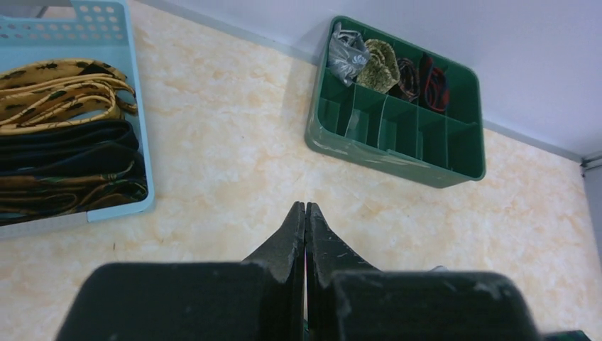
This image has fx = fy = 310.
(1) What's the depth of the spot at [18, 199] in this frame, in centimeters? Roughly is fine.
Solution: 33 centimeters
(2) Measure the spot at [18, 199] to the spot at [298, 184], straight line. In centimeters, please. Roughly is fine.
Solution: 34 centimeters
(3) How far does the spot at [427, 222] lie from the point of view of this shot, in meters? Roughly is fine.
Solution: 0.54 meters
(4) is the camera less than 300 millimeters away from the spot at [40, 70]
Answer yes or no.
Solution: No
